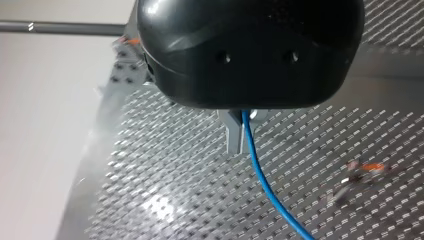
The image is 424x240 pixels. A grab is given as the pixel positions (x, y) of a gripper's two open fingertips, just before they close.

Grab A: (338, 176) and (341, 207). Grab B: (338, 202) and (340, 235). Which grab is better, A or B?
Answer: A

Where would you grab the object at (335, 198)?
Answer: [[330, 184], [350, 200]]

